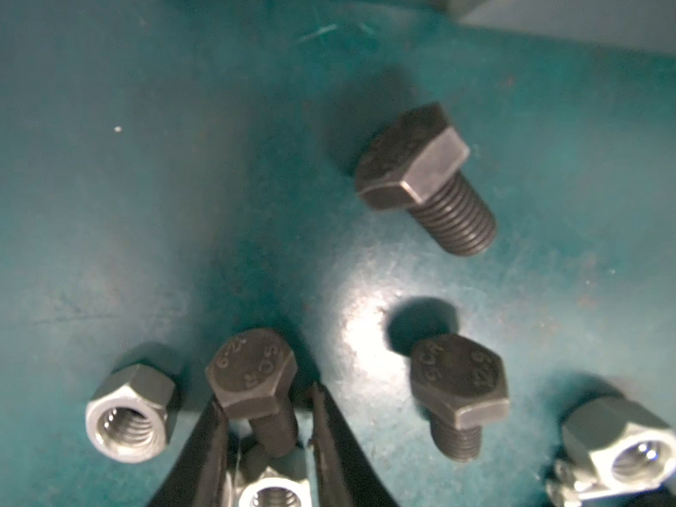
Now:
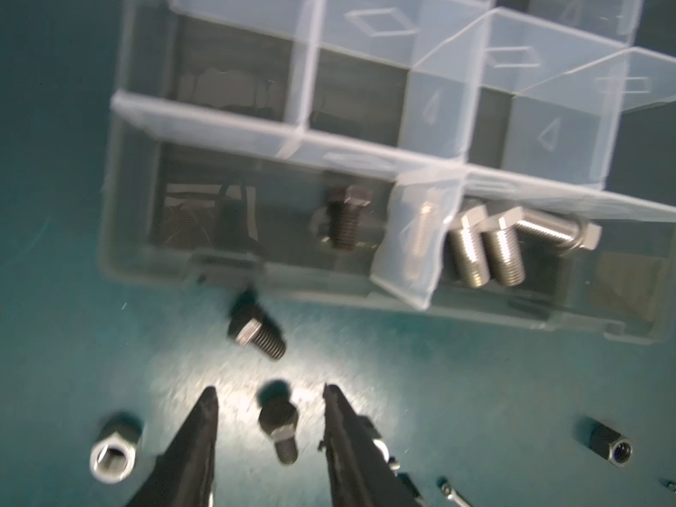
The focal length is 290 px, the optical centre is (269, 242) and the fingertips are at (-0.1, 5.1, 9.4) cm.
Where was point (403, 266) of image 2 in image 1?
out of view
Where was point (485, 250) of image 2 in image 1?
out of view
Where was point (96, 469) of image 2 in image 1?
[101, 438]
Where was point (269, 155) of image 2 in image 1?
out of view
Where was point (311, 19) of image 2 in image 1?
out of view
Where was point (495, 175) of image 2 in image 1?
out of view
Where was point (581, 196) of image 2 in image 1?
out of view
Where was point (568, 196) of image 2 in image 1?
out of view
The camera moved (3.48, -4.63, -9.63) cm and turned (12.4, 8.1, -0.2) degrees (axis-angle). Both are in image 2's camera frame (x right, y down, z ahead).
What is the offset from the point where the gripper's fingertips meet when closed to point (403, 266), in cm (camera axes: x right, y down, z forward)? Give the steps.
In image 1: out of view, so can't triangulate
Depth by eye ≈ 14.9 cm
Right of the camera = (x − centre x) × depth ÷ focal length = (403 − 269) × 14.9 ÷ 290 = 6.9 cm
Down from the camera = (y − centre y) × depth ÷ focal length = (266 − 242) × 14.9 ÷ 290 = 1.2 cm
Offset = (right, down, depth) − fingertips = (6.9, 1.2, 14.9) − (-0.1, 5.1, 9.4) = (7.0, -3.9, 5.5) cm
Would closing now pinch that exact spot? no
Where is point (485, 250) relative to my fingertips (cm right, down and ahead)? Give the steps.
In image 1: out of view, so can't triangulate
Depth by eye ≈ 17.9 cm
Right of the camera = (x − centre x) × depth ÷ focal length = (485 − 269) × 17.9 ÷ 290 = 13.3 cm
Down from the camera = (y − centre y) × depth ÷ focal length = (250 − 242) × 17.9 ÷ 290 = 0.5 cm
Offset = (right, down, depth) − fingertips = (13.3, 0.5, 17.9) − (-0.1, 5.1, 9.4) = (13.4, -4.6, 8.5) cm
Would closing now pinch that exact spot? no
